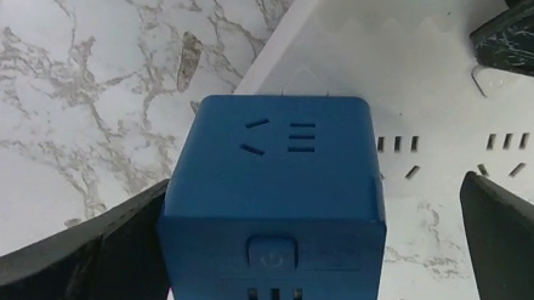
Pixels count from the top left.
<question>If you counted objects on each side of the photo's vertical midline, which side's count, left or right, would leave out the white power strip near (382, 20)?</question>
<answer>left</answer>
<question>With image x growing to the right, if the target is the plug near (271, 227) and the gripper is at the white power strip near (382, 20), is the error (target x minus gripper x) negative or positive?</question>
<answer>negative</answer>
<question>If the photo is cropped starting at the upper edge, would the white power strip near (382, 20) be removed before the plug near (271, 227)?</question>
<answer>yes</answer>
